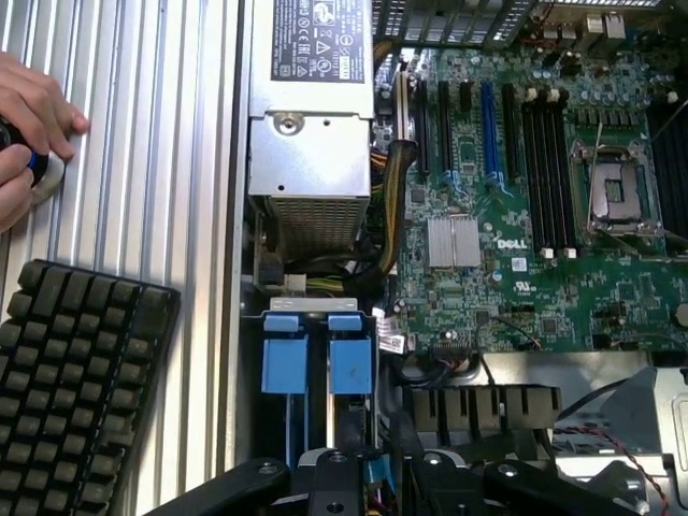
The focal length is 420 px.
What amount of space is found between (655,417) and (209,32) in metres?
0.493

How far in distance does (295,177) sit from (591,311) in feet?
0.949

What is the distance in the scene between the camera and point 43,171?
357mm

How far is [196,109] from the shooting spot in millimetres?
403

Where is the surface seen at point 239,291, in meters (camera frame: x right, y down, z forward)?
(-0.049, 0.014, 0.199)

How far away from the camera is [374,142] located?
0.374 meters

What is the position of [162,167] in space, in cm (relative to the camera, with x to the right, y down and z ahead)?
(-16.7, -8.9, 39.0)

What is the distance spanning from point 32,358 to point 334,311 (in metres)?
0.259

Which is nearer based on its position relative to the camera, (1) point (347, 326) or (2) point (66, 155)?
(1) point (347, 326)

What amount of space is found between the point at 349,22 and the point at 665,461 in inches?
12.89

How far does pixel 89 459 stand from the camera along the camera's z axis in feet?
1.011

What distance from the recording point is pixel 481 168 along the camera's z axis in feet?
1.236

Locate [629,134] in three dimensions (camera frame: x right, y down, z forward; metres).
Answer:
(0.267, -0.120, 0.390)

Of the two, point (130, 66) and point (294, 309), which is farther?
point (130, 66)

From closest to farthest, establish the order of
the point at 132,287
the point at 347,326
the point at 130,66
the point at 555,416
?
1. the point at 347,326
2. the point at 555,416
3. the point at 132,287
4. the point at 130,66

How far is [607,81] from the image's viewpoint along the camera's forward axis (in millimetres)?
400

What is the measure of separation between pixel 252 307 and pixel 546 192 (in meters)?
0.286

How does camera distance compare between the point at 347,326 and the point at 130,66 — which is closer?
the point at 347,326

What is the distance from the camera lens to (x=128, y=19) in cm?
41.5

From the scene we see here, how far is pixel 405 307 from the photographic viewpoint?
0.351m

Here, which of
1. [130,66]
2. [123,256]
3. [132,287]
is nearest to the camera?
[132,287]

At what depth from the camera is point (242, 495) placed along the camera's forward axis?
0.084 m

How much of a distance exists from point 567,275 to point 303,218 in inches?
9.71
